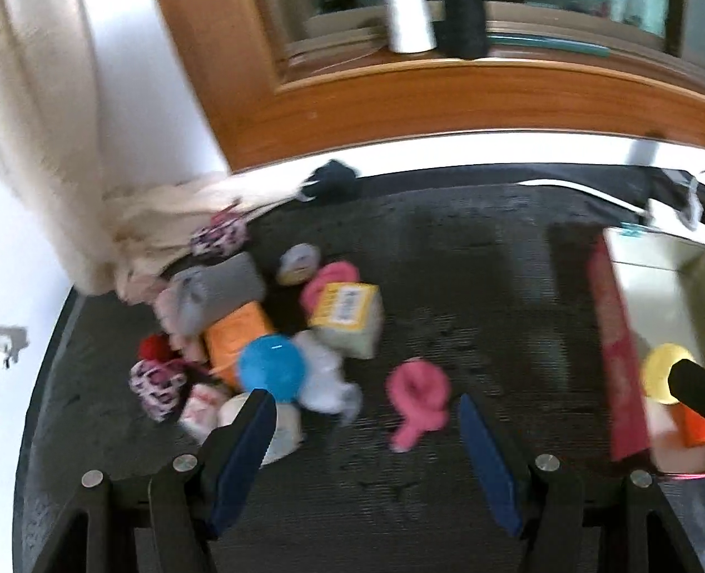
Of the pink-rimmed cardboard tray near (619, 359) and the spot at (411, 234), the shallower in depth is the pink-rimmed cardboard tray near (619, 359).
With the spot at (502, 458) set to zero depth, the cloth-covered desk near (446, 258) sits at 0.28 metres.
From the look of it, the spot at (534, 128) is 0.39 metres from the camera.
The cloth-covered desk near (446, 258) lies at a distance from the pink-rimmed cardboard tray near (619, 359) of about 0.20 metres.
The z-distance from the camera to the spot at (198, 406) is 0.26 metres.
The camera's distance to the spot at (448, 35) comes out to 0.31 metres.
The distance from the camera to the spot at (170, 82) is 0.35 metres.
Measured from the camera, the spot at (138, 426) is 0.30 metres away.
